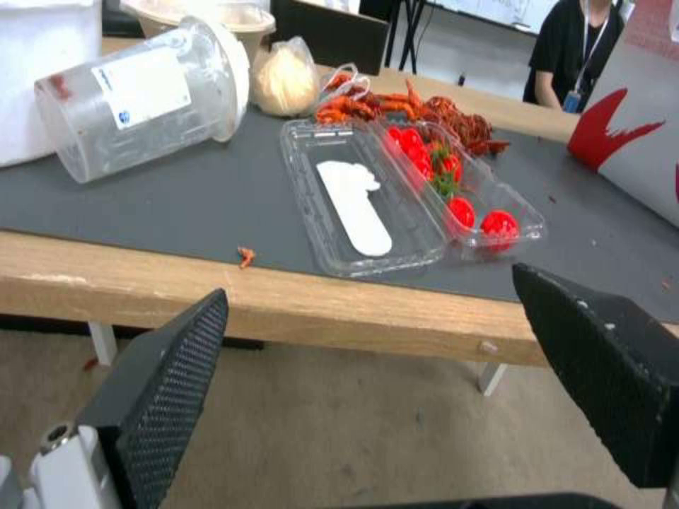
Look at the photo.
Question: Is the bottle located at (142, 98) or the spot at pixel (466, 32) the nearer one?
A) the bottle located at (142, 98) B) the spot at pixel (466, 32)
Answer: A

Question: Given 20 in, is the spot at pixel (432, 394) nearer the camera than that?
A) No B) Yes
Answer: A

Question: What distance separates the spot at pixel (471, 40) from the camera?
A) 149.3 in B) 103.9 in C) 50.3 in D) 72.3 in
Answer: B

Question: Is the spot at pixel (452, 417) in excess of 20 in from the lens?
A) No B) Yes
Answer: B

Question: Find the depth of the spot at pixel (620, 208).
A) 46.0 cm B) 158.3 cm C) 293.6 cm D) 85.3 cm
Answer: A

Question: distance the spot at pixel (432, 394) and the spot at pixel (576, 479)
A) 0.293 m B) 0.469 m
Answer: B

